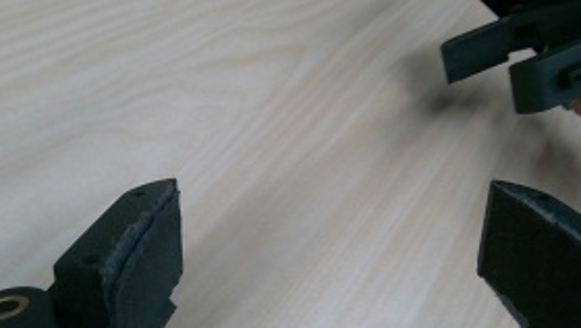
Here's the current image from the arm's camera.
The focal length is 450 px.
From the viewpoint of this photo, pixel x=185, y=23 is 226 mm away.
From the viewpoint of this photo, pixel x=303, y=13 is 271 mm away.
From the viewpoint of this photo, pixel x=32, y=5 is 194 mm away.
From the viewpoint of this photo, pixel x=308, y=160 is 215 mm away.
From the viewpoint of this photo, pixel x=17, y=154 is 160 mm away.
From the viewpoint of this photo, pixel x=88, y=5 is 206 mm away.
